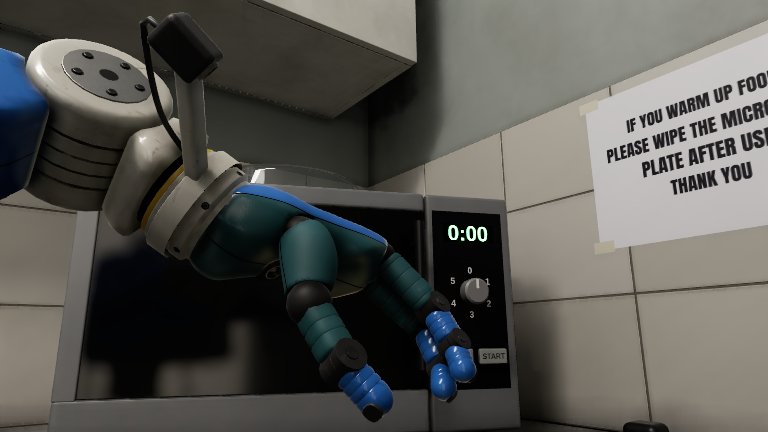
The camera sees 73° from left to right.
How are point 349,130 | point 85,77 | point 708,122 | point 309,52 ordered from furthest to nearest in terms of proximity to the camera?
point 349,130, point 309,52, point 708,122, point 85,77

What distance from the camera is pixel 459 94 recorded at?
3.342 ft

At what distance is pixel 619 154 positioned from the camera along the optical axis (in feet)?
2.366

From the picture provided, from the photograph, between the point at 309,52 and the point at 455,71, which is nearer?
the point at 309,52

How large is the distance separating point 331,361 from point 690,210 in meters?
0.574

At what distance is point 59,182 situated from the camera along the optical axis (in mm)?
266

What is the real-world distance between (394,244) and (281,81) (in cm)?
53.7

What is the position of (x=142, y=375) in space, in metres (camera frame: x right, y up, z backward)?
(-0.249, -0.164, -0.530)

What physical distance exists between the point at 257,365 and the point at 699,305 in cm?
51.9

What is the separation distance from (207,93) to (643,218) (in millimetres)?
824

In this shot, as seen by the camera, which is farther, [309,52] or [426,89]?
[426,89]

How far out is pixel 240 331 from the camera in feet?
1.851

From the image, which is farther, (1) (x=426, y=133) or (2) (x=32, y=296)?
(1) (x=426, y=133)

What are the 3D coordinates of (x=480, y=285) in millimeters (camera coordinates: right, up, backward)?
(117, -84, -625)

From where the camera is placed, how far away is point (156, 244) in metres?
0.269

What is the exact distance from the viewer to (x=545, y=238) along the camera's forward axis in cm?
80.2

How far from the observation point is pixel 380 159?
1.212 meters

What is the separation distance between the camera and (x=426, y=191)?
1.050 meters

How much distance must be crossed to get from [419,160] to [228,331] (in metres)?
0.634

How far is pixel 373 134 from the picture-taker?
49.24 inches

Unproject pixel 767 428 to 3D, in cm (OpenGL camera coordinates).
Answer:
(40.6, -22.5, -54.4)

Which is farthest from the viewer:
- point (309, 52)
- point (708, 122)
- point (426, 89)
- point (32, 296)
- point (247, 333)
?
point (426, 89)

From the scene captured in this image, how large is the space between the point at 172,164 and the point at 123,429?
37.7cm
